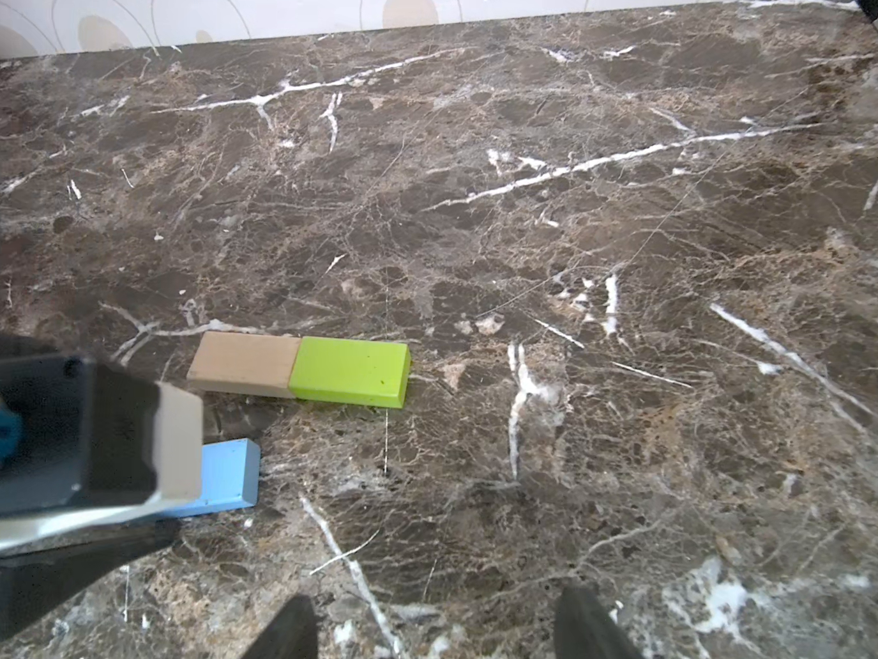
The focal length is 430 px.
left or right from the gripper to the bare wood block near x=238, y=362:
left
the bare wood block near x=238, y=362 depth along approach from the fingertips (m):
0.149
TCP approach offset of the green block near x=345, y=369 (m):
0.139
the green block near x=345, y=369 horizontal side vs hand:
left
